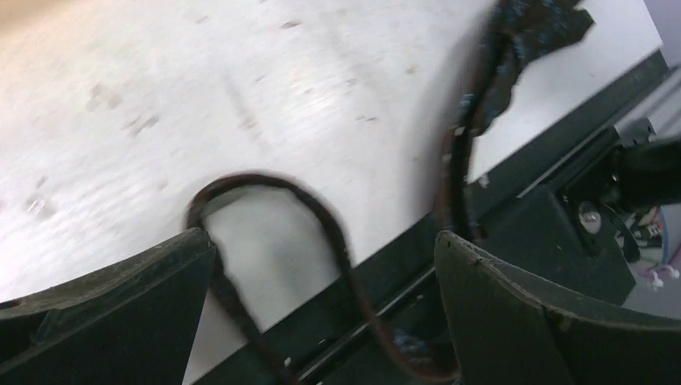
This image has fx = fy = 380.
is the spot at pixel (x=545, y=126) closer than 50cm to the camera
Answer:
yes
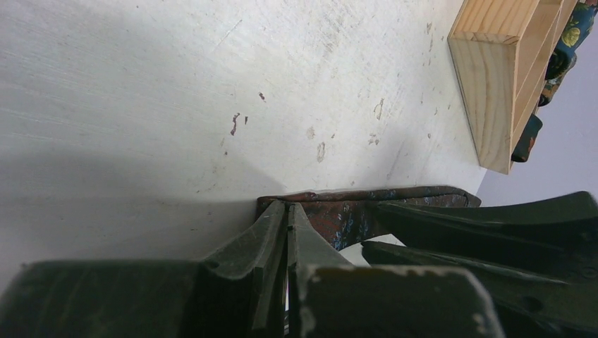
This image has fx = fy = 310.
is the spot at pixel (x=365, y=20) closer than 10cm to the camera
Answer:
no
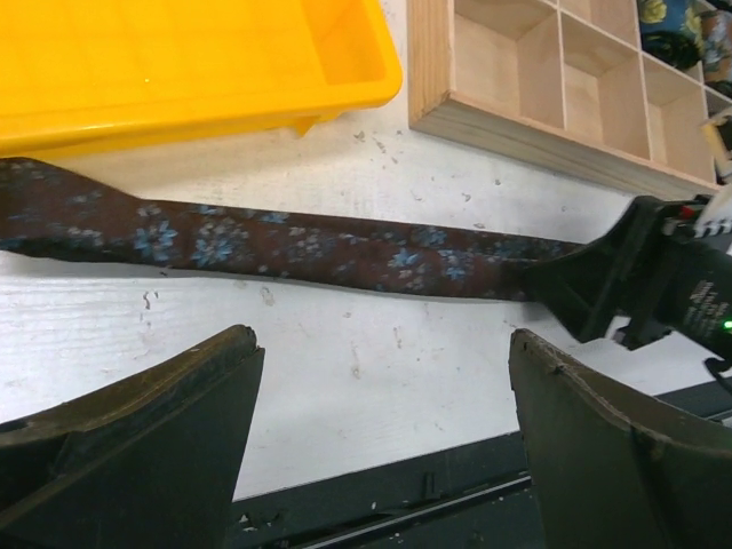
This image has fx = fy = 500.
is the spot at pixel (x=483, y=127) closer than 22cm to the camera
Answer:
no
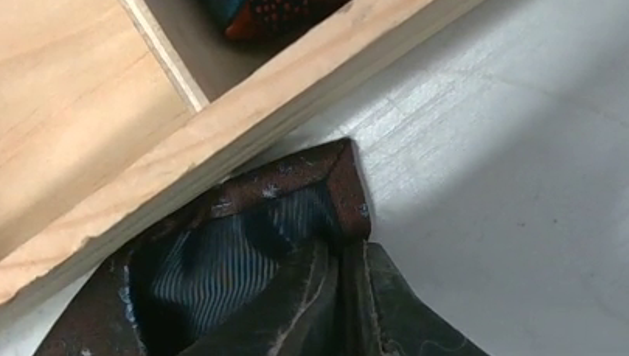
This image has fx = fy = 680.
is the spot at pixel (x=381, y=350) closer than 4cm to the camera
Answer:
no
